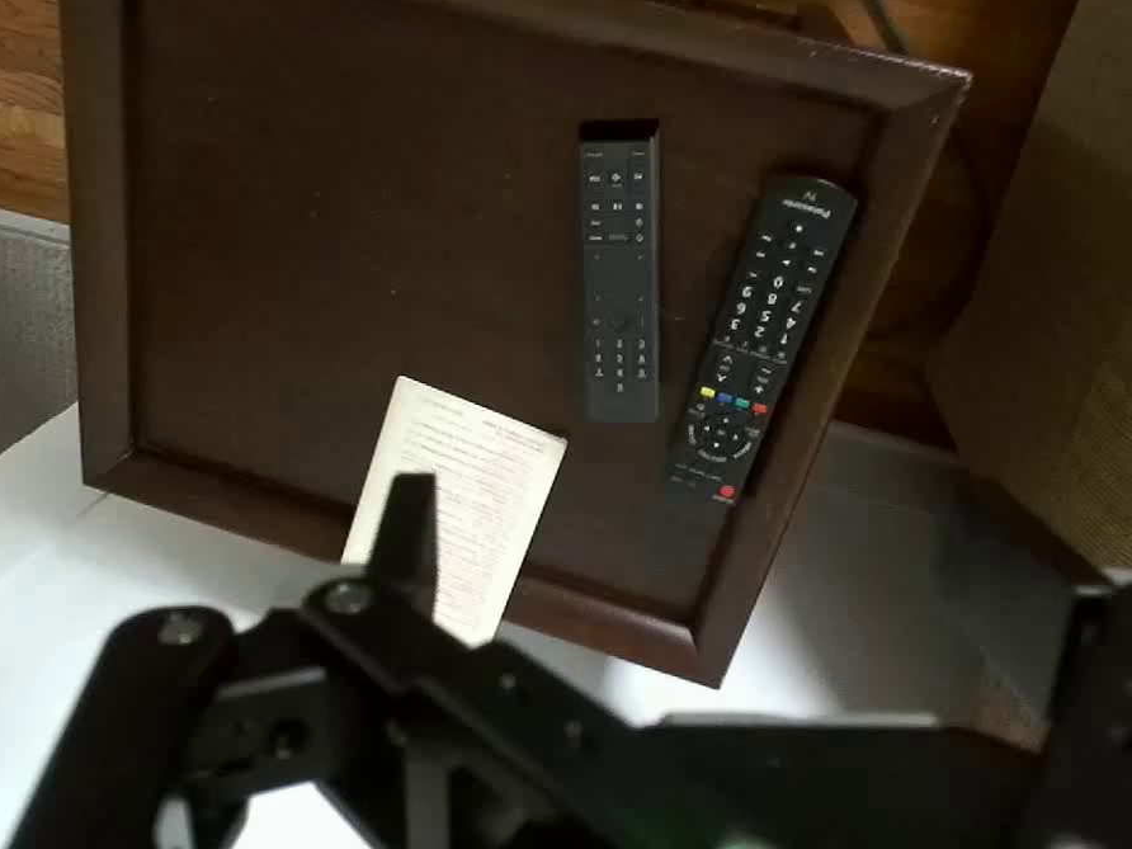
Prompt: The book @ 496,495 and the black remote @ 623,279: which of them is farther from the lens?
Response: The book.

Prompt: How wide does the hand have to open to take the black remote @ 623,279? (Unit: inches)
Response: 1.7 inches.

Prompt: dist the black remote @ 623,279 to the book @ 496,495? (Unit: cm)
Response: 18.4 centimetres.

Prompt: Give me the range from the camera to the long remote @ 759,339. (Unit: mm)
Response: 536 millimetres.

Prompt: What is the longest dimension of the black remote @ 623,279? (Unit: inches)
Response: 7.1 inches.

